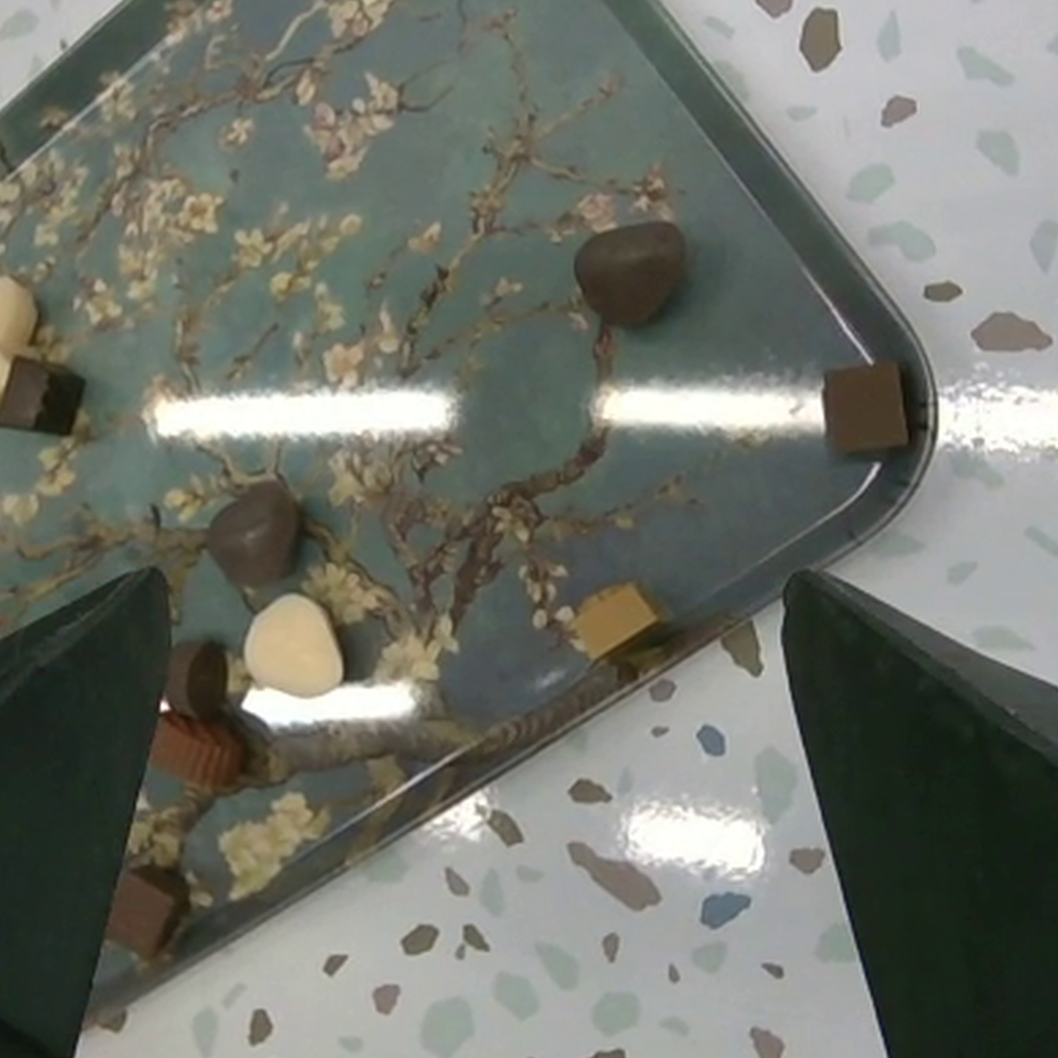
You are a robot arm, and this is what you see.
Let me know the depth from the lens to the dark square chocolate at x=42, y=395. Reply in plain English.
The camera is separated from the dark square chocolate at x=42, y=395 by 375 millimeters.
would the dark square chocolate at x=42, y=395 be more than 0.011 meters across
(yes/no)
yes
